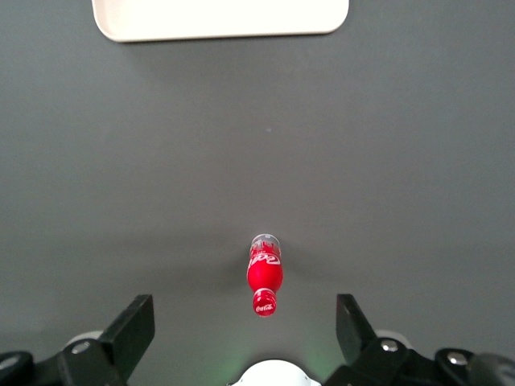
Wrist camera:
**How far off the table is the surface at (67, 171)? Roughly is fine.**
Approx. 0 centimeters.

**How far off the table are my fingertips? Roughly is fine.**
Approx. 38 centimeters.

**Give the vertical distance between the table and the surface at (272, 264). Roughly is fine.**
Approx. 11 centimeters.

